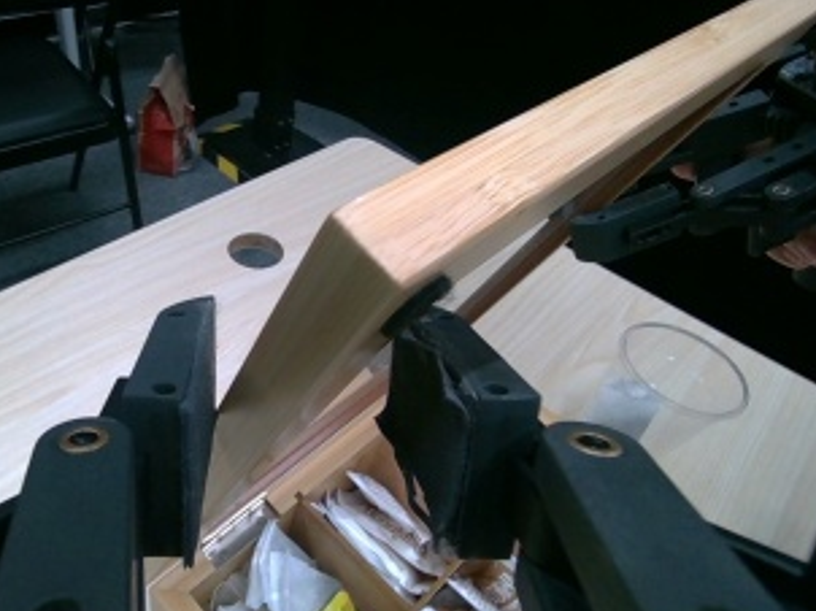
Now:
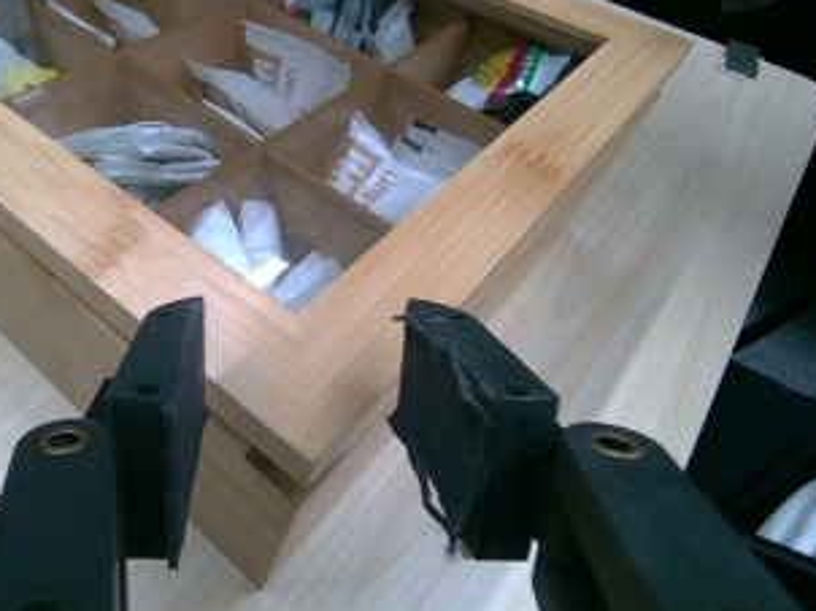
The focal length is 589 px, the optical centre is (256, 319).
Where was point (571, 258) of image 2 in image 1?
out of view
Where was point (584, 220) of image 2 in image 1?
out of view
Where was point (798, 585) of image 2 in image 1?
on the gripper
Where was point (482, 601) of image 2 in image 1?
out of view
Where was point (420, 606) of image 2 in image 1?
out of view
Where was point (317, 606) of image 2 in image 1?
out of view
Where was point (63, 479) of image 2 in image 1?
on the gripper
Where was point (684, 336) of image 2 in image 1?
out of view
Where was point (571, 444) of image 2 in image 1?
on the gripper
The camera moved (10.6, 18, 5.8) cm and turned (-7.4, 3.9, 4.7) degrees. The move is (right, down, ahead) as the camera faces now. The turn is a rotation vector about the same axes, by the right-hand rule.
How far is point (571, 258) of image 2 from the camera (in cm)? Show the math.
Match in image 1: out of view, so can't triangulate
Depth by eye: about 27.5 cm
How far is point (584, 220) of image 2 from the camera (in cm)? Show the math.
Match in image 1: out of view, so can't triangulate
Depth by eye: about 29.3 cm
